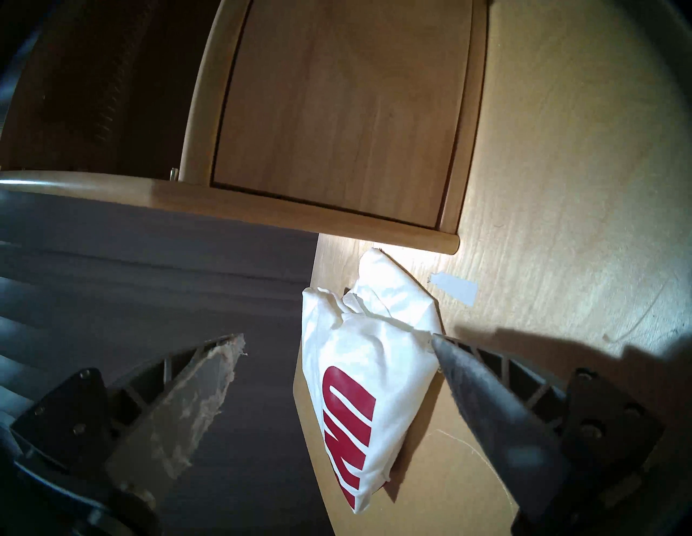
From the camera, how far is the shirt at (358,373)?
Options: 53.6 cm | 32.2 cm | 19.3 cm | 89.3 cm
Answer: 19.3 cm
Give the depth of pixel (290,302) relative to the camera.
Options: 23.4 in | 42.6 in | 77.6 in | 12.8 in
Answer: 42.6 in
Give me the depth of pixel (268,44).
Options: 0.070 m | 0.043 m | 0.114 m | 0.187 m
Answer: 0.114 m
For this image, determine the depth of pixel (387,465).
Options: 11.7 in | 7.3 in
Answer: 7.3 in
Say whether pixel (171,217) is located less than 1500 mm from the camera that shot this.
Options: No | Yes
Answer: Yes
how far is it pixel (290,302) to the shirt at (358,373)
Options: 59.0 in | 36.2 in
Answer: 36.2 in
